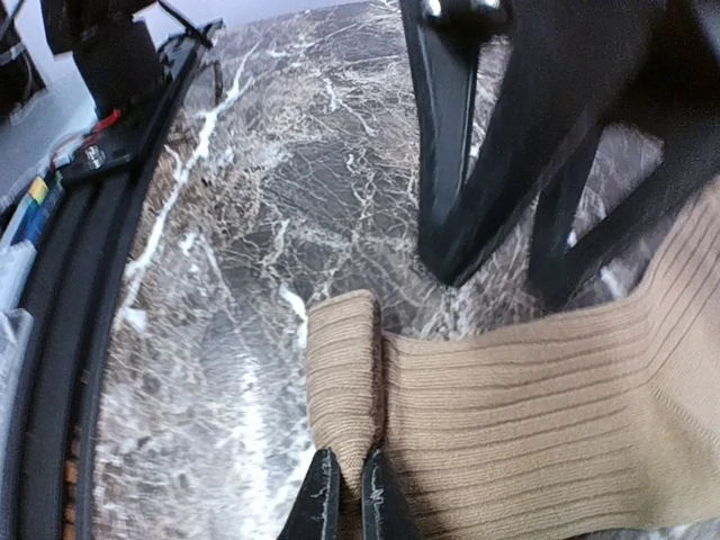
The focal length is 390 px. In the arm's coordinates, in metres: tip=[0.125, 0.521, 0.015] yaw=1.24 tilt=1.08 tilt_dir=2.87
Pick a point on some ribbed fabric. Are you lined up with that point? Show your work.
Ribbed fabric: pixel (566, 424)
Going straight down, the gripper lands at: (351, 466)
Gap right in the picture: about 0.065 m
Gap up in the picture: about 0.007 m
Picture right, in the arm's axes = (cos(yaw), sin(yaw)) = (cos(1.24), sin(1.24)) = (0.325, 0.946)
Picture up, in the arm's axes = (-sin(yaw), cos(yaw)) = (-0.946, 0.325)
Move = gap right * picture right + gap up * picture up = 0.065 * (0.325, 0.946) + 0.007 * (-0.946, 0.325) = (0.015, 0.064) m
Target = tip + move = (0.125, 0.521) + (0.015, 0.064) = (0.140, 0.585) m
Distance to move = sqrt(0.015^2 + 0.064^2) = 0.066 m
Lined up (within 0.02 m)? 0.066 >= 0.02, so no
